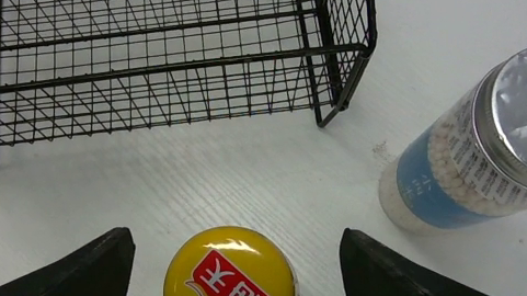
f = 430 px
Query: Compute the depth of the yellow cap @ (x=230, y=292) in camera coordinates. [mm] Answer in JSON.
Result: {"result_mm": 103}
Query: So is the blue-labelled silver-lidded jar @ (x=502, y=146) left of the fingers, or right of them? Answer in JSON.
Result: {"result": "right"}
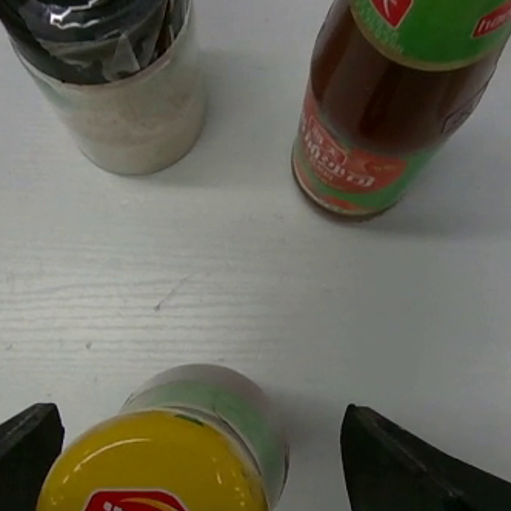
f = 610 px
Query: Compute the depth of the black-capped shaker @ (x=103, y=60) in camera coordinates. [mm] Answer in JSON.
Result: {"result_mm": 180}
Query: So is the black-capped shaker @ (x=103, y=60) left of the fingers, or right of them? Answer in JSON.
Result: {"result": "left"}
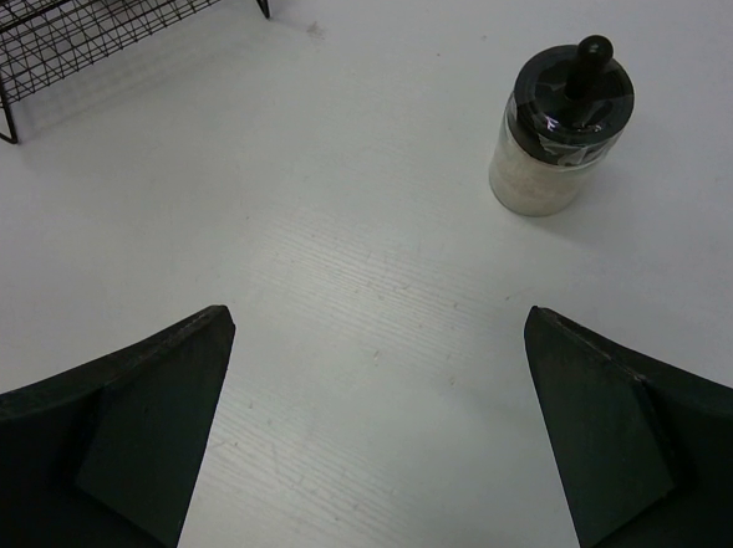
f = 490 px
Query: Compute the depth of the pale black-capped shaker @ (x=560, y=138) in camera coordinates. [mm] Answer in JSON.
Result: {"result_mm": 247}
Query: So is the pale black-capped shaker @ (x=560, y=138) left of the fingers, or right of them? Answer in JSON.
Result: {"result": "right"}
